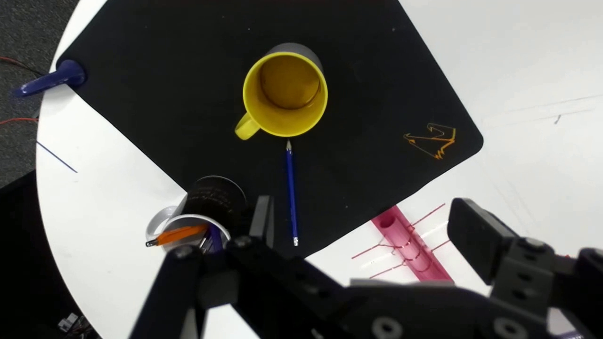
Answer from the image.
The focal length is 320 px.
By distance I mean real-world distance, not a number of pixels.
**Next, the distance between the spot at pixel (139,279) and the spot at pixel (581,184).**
Approx. 698 mm.

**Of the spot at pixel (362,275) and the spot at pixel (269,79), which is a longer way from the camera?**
The spot at pixel (362,275).

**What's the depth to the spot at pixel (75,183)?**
Approx. 480 mm.

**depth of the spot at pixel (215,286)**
Approx. 106 mm.

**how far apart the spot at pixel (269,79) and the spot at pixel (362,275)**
Approx. 351 mm.

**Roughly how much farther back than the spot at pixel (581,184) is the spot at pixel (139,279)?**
Approx. 119 mm.

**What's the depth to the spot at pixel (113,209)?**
Approx. 498 mm.

